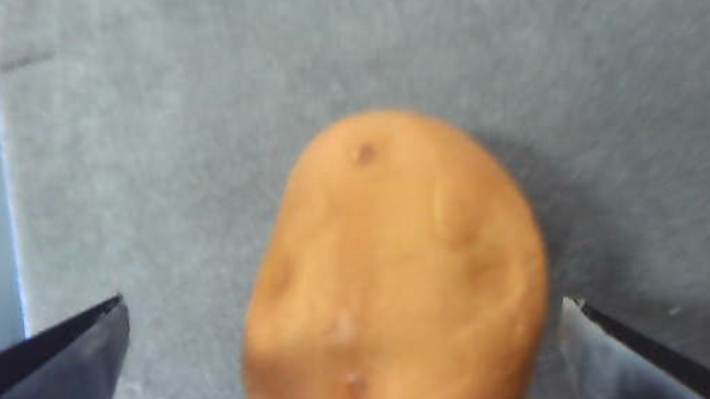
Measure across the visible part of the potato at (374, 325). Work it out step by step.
Actual size: about 5.8 cm
Opposite edges: (252, 295), (532, 364)
Apparent size = sqrt((532 - 252)^2 + (364 - 295)^2) = 288 px
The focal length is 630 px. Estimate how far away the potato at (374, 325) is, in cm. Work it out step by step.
Distance = focal length * actual size / apparent size = 630 * 5.8 / 288 = 12.7 cm
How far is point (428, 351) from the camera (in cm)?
11.5
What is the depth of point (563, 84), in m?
0.179
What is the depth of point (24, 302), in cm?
18.6
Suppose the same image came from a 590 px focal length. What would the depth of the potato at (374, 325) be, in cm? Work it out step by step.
Distance = focal length * actual size / apparent size = 590 * 5.8 / 288 = 11.9 cm
